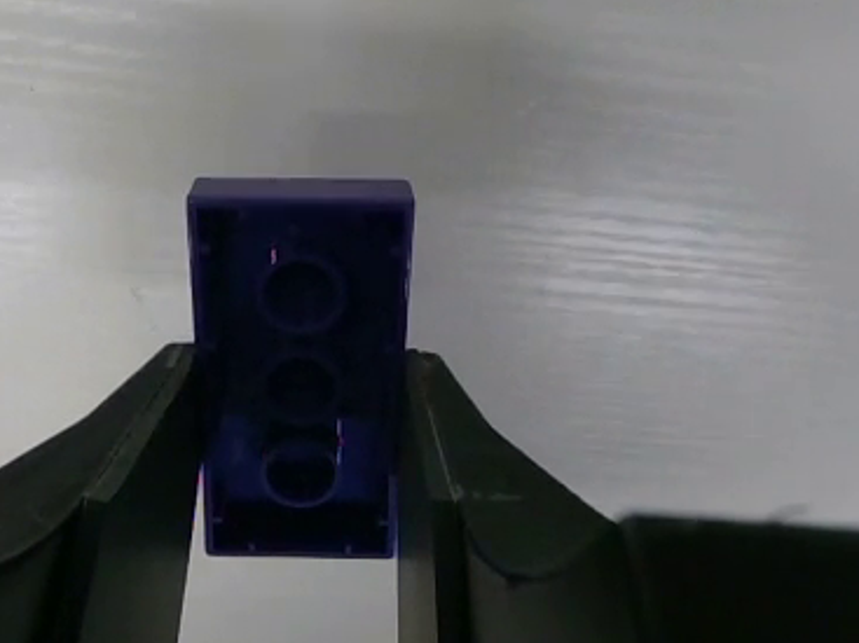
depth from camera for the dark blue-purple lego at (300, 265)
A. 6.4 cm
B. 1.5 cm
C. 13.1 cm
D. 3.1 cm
C
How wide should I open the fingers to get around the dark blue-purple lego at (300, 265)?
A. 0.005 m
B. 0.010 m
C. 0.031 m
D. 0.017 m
C
